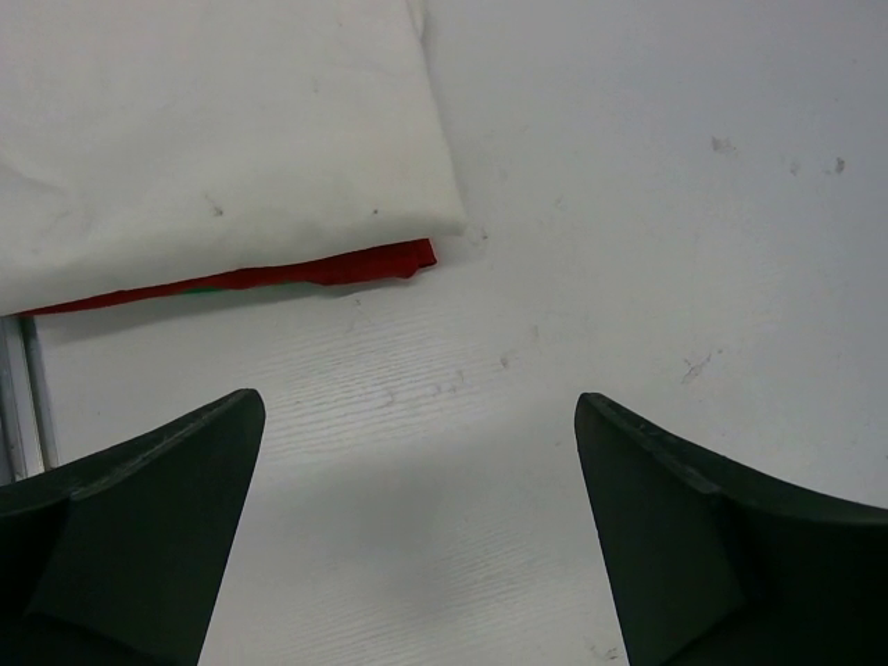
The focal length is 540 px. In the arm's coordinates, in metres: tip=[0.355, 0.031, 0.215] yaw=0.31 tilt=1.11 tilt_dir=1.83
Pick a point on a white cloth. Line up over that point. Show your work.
White cloth: at (186, 139)
Where the gripper would land: (400, 439)
Error right in the image ~ -0.112 m
Error up in the image ~ 0.142 m
Image right, in the arm's axes = (cos(yaw), sin(yaw)) = (cos(0.31), sin(0.31)) = (0.952, 0.305)
Image up, in the arm's axes = (-sin(yaw), cos(yaw)) = (-0.305, 0.952)
Move = error right * image right + error up * image up = -0.112 * (0.952, 0.305) + 0.142 * (-0.305, 0.952) = (-0.150, 0.101) m
New position = tip + move = (0.355, 0.031) + (-0.150, 0.101) = (0.205, 0.132) m
Length of the move = sqrt((-0.150)**2 + 0.101**2) = 0.181 m
Lined up already (within 0.02 m)? 0.181 >= 0.02, so no
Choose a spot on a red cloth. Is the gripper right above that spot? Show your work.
Red cloth: at (398, 260)
Where the gripper would land: (400, 439)
Error right in the image ~ -0.003 m
Error up in the image ~ 0.104 m
Image right, in the arm's axes = (cos(yaw), sin(yaw)) = (cos(0.31), sin(0.31)) = (0.952, 0.305)
Image up, in the arm's axes = (-sin(yaw), cos(yaw)) = (-0.305, 0.952)
Move = error right * image right + error up * image up = -0.003 * (0.952, 0.305) + 0.104 * (-0.305, 0.952) = (-0.035, 0.098) m
New position = tip + move = (0.355, 0.031) + (-0.035, 0.098) = (0.320, 0.129) m
Length of the move = sqrt((-0.035)**2 + 0.098**2) = 0.104 m
Lined up (within 0.02 m)? 0.104 >= 0.02, so no
